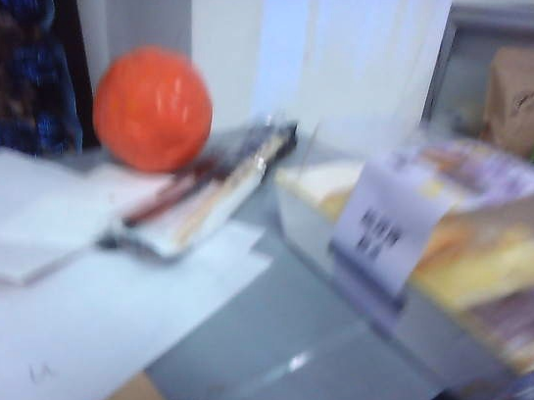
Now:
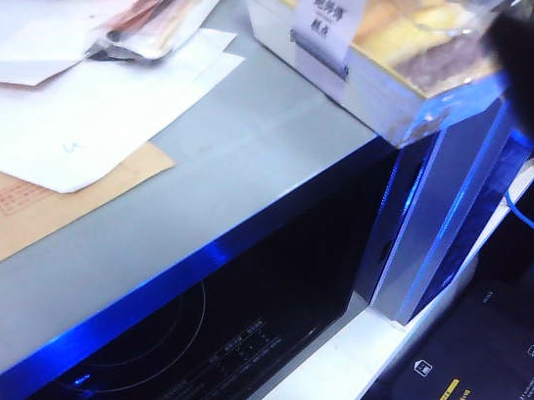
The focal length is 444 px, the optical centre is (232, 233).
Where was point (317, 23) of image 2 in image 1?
[365, 242]
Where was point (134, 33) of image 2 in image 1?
[152, 223]
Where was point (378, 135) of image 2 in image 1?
[443, 389]
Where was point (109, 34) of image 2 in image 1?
[123, 221]
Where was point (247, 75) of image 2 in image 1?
[275, 283]
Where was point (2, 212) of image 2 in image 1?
out of view
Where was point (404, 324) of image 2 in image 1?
out of view
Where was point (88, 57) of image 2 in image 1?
[95, 245]
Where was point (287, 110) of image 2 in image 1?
[324, 337]
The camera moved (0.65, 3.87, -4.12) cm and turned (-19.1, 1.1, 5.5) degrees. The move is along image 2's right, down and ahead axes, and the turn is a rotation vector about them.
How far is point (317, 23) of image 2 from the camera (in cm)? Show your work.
Match in image 1: (365, 242)
Lens distortion: small
Corrected for the turn = (365, 242) rotated by (19.1, -1.1, -5.5) degrees = (356, 76)
Disparity in y = 76 - 23 = 53 px
Pixels from centre = 76 - 233 = -157 px
Depth = (focal length * move down - pixels from centre * move ahead) / disparity = (444 * 3.87 - (-157) * (-4.12)) / 53 = (1718.28 - 646.84) / 53 = 1071.44 / 53 = 20.2 cm
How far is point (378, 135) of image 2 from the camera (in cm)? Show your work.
Match in image 1: (443, 389)
Lens distortion: small
Corrected for the turn = (443, 389) rotated by (19.1, -1.1, -5.5) degrees = (429, 216)
Disparity in y = 216 - 135 = 81 px
Pixels from centre = 216 - 233 = -17 px
Depth = (focal length * move down - pixels from centre * move ahead) / disparity = (444 * 3.87 - (-17) * (-4.12)) / 81 = (1718.28 - 70.04) / 81 = 1648.24 / 81 = 20.3 cm
